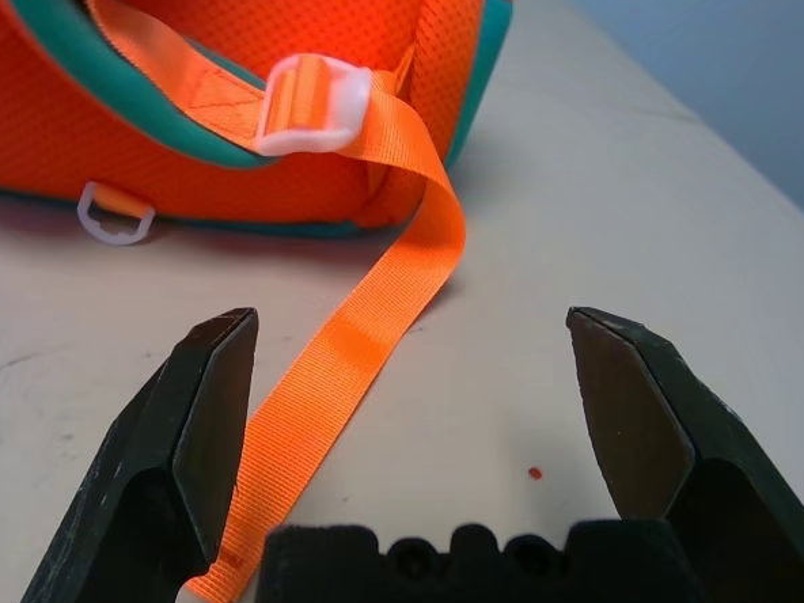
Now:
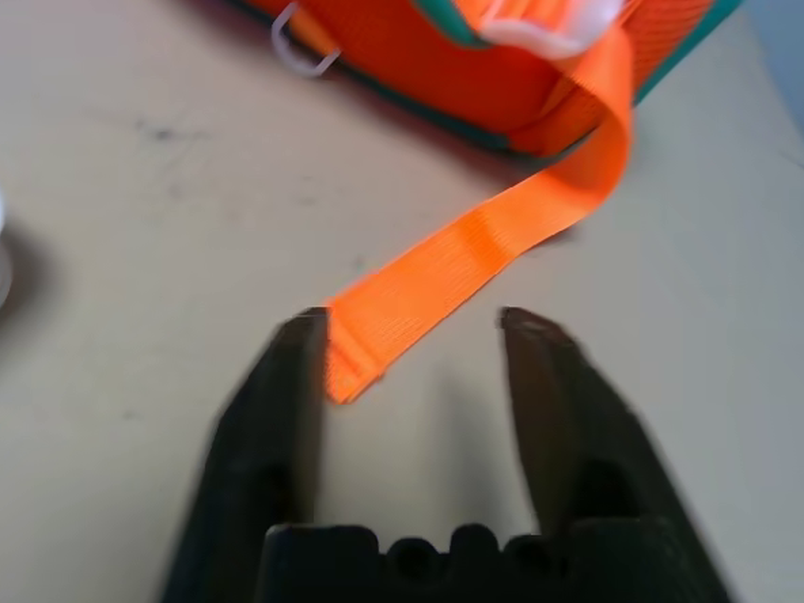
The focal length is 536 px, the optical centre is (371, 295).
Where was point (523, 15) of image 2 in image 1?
[288, 124]
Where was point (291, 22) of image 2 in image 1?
[96, 200]
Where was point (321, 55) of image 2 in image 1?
[137, 219]
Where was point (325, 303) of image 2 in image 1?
hidden
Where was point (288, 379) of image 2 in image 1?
on the gripper
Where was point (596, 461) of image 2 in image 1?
on the gripper
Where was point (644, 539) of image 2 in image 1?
on the gripper
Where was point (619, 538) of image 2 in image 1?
on the gripper
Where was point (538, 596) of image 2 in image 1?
on the gripper
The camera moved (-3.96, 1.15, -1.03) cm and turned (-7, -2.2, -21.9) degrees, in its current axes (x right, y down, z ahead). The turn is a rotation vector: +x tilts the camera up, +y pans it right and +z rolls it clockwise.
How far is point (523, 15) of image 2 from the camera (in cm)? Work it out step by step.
Match in image 1: (288, 124)
Lens distortion: small
Corrected for the turn = (288, 124) rotated by (7, 2.2, 21.9) degrees = (391, 35)
Disparity in x = 391 - 523 = -132 px
Pixels from centre = 391 - 371 = 20 px
Depth = (focal length * move right - pixels from centre * move ahead) / disparity = (536 * (-3.96) - 20 * (-1.03)) / (-132) = (-2122.56 - (-20.6)) / (-132) = -2101.96 / (-132) = 15.9 cm
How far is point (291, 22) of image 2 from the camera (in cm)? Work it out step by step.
Match in image 1: (96, 200)
Lens distortion: small
Corrected for the turn = (96, 200) rotated by (7, 2.2, 21.9) degrees = (179, 39)
Disparity in x = 179 - 291 = -112 px
Pixels from centre = 179 - 371 = -192 px
Depth = (focal length * move right - pixels from centre * move ahead) / disparity = (536 * (-3.96) - (-192) * (-1.03)) / (-112) = (-2122.56 - 197.76) / (-112) = -2320.32 / (-112) = 20.7 cm
